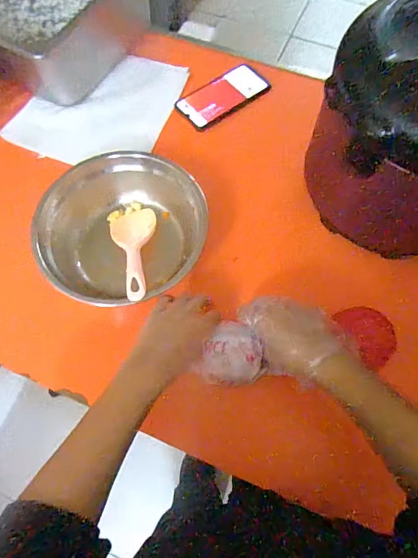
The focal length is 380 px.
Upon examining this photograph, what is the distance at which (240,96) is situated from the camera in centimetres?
67.8

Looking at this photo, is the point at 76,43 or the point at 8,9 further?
the point at 8,9

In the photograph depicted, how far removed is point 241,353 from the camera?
1.540 ft

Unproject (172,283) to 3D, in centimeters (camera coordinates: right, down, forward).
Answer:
(-4.8, 0.6, 49.0)

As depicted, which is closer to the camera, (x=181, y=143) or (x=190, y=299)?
(x=190, y=299)

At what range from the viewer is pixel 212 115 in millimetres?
664

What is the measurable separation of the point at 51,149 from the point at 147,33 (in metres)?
0.29

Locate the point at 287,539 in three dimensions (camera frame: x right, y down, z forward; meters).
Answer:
(0.073, 0.245, 0.352)

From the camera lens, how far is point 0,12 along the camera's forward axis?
768 mm

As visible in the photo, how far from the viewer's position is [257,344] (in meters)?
0.47

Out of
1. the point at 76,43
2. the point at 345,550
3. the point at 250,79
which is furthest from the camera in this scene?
the point at 250,79

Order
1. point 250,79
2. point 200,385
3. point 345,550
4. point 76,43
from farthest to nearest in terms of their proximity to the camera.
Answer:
point 250,79
point 76,43
point 200,385
point 345,550

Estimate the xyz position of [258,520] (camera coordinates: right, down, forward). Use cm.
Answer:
(4.8, 23.6, 36.6)

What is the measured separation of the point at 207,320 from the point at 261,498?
0.20 meters

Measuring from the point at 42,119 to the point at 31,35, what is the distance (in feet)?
0.83

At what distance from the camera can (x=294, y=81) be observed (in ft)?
2.21

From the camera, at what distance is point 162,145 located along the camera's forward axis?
652 millimetres

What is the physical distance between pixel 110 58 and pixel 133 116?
100 mm

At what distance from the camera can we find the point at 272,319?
0.46 m

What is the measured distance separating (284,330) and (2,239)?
558 mm

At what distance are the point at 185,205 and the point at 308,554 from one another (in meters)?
0.44

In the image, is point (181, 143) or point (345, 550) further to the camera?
point (181, 143)

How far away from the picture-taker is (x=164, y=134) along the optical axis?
652 mm
